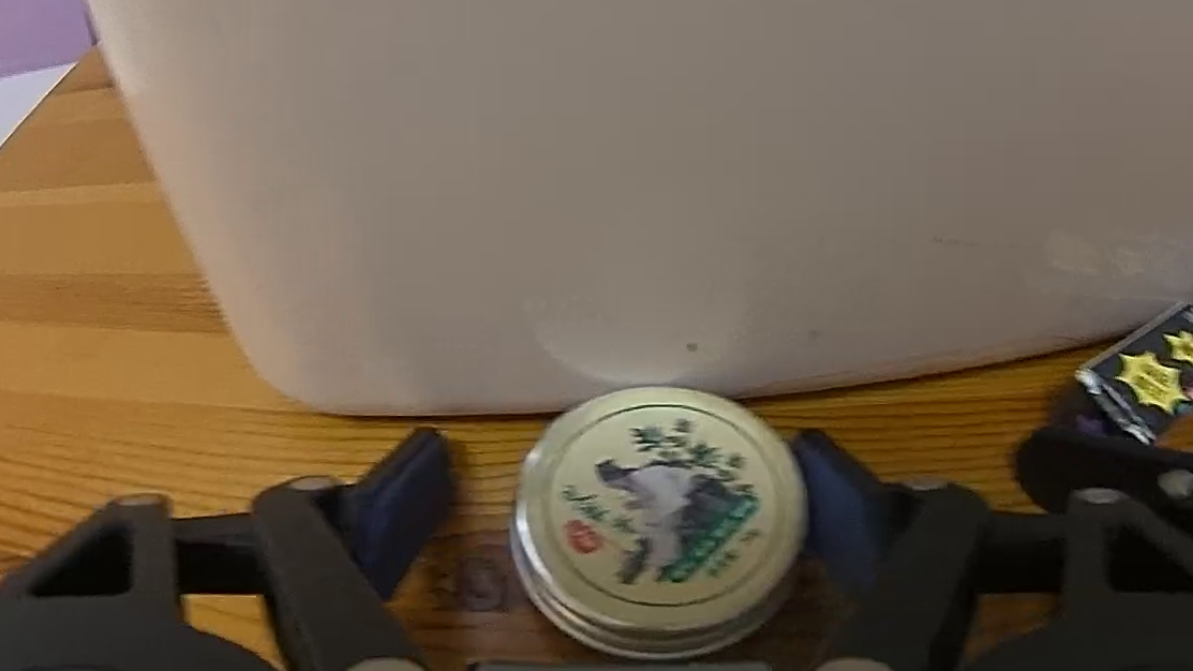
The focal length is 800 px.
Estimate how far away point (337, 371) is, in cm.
15.5
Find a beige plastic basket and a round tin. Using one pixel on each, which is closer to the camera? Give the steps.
Beige plastic basket: at (522, 80), depth ≈ 10.6 cm
Round tin: at (659, 511), depth ≈ 13.2 cm
Compare the depths: 10.6 < 13.2
Answer: beige plastic basket
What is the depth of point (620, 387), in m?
0.162
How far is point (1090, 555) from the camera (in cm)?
7.5
